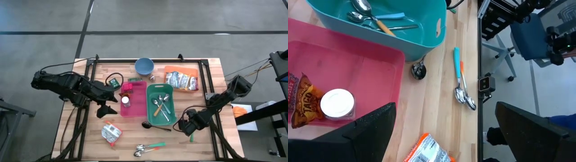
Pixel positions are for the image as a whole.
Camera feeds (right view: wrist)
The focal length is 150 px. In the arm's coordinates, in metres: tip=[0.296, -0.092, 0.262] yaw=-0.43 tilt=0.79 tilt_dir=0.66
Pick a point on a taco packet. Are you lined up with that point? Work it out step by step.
Taco packet: at (299, 101)
Going straight down, the gripper lands at: (389, 124)
Error right in the image ≈ -0.143 m
Error up in the image ≈ 0.024 m
Image right, in the arm's axes = (cos(yaw), sin(yaw)) = (cos(-0.43), sin(-0.43)) = (0.909, -0.417)
Image up, in the arm's axes = (-sin(yaw), cos(yaw)) = (0.417, 0.909)
Move = error right × image right + error up × image up = -0.143 × (0.909, -0.417) + 0.024 × (0.417, 0.909) = (-0.120, 0.081) m
New position = tip + move = (0.296, -0.092) + (-0.120, 0.081) = (0.176, -0.011) m
Length of the move = √((-0.120)² + 0.081²) = 0.145 m
Lined up (within 0.02 m)? 0.145 ≥ 0.02, so no
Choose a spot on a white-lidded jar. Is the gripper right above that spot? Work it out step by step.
White-lidded jar: at (337, 103)
Going straight down, the gripper lands at: (389, 124)
Error right in the image ≈ -0.096 m
Error up in the image ≈ 0.024 m
Image right, in the arm's axes = (cos(yaw), sin(yaw)) = (cos(-0.43), sin(-0.43)) = (0.909, -0.417)
Image up, in the arm's axes = (-sin(yaw), cos(yaw)) = (0.417, 0.909)
Move = error right × image right + error up × image up = -0.096 × (0.909, -0.417) + 0.024 × (0.417, 0.909) = (-0.077, 0.062) m
New position = tip + move = (0.296, -0.092) + (-0.077, 0.062) = (0.219, -0.030) m
Length of the move = √((-0.077)² + 0.062²) = 0.099 m
Lined up (within 0.02 m)? 0.099 ≥ 0.02, so no
